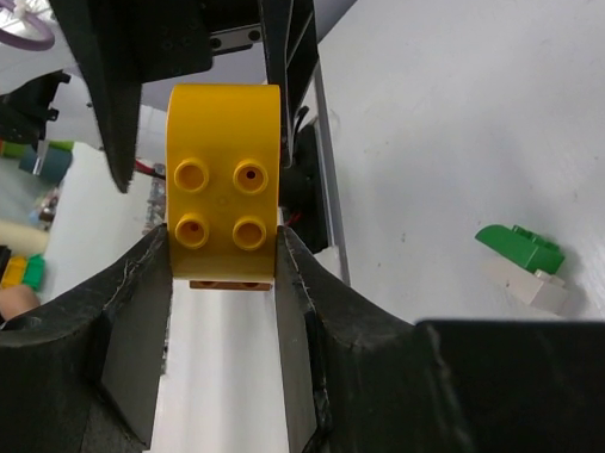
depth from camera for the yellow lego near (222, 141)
0.130 m
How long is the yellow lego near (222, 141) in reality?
0.062 m
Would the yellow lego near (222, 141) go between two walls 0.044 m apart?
Yes
